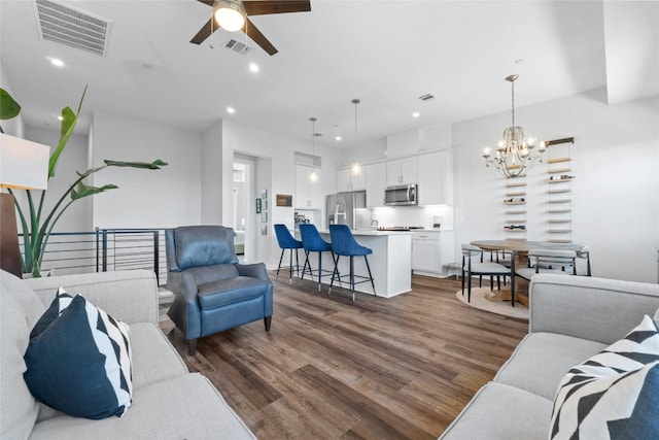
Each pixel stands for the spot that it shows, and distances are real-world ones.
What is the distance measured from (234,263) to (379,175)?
4.42 m

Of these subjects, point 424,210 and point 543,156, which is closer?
point 543,156

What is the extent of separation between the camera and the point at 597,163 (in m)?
4.17

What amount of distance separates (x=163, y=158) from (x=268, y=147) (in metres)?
2.10

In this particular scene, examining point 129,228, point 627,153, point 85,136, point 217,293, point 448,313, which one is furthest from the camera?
point 85,136

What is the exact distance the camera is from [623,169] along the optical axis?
3.98 meters

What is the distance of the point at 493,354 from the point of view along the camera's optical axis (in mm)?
2199

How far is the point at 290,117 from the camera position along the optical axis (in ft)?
17.4

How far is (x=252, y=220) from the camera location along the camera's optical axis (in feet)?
21.5

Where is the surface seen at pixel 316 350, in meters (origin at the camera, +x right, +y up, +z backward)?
(-0.11, -1.07, -2.29)

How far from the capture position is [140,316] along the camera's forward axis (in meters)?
1.61

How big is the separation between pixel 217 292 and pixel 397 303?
225cm

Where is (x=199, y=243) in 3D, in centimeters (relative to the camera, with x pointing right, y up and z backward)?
(-126, -23, -270)

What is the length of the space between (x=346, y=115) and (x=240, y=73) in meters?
2.14

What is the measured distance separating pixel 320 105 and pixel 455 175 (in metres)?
3.01

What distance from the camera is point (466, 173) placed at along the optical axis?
545 centimetres

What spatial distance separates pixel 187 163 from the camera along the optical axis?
19.6ft

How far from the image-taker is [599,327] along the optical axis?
4.32ft

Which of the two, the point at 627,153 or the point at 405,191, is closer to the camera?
the point at 627,153

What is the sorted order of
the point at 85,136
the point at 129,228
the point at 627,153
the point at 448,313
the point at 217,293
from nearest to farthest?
1. the point at 217,293
2. the point at 448,313
3. the point at 627,153
4. the point at 129,228
5. the point at 85,136

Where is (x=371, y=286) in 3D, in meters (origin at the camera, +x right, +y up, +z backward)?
(0.61, -0.98, -4.05)

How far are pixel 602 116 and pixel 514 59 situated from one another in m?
2.01

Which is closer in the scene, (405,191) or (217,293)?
(217,293)
